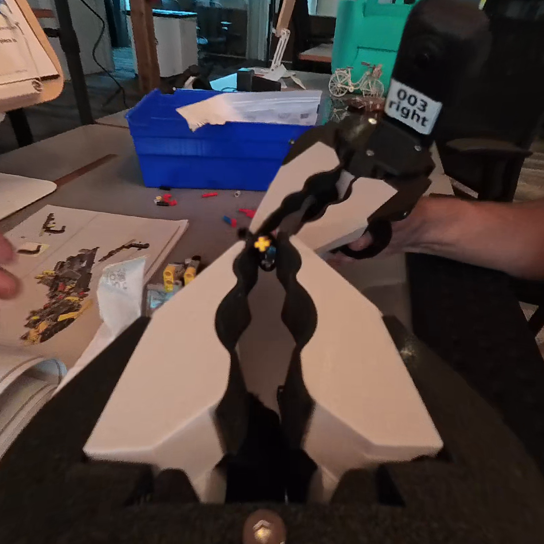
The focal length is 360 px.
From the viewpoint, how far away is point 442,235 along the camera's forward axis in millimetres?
358

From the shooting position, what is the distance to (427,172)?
261mm

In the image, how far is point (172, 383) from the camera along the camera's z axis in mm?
76

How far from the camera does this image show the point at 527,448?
21.7cm

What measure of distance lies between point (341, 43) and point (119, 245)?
1.221 metres

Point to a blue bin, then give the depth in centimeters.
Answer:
(212,154), 51.5 centimeters

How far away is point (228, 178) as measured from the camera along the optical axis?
0.542 m

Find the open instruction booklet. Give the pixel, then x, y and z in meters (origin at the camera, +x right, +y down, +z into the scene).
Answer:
(83,265), at (-0.198, -0.006, 0.373)

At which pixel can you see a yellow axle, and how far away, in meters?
(262, 243), 0.134 meters

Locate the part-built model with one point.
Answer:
(177, 272)

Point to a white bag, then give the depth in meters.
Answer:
[120,293], 0.239 meters

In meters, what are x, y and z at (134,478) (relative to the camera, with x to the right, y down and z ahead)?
(-0.023, 0.035, 0.058)

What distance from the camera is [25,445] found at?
0.207 ft

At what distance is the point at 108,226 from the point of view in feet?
1.441

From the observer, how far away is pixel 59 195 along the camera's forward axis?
0.508 m

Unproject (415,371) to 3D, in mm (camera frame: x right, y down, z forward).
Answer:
(32, 23, 80)

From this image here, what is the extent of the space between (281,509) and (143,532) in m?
0.020

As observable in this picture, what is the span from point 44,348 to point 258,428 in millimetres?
181

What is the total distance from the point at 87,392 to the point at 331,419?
5.1 centimetres
